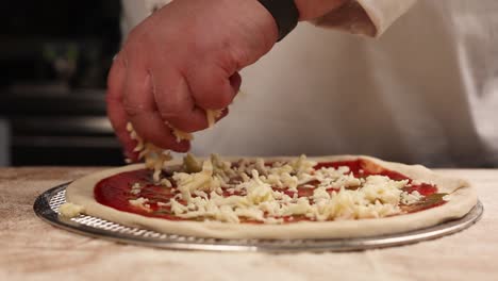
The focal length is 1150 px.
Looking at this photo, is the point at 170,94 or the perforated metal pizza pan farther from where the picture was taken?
The point at 170,94
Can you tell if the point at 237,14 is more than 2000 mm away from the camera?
No
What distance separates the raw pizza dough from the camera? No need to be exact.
About 802 mm
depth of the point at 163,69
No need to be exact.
About 914 mm
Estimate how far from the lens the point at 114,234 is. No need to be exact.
About 821 mm
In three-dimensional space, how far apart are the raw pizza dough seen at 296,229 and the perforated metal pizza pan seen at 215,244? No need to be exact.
About 58 mm
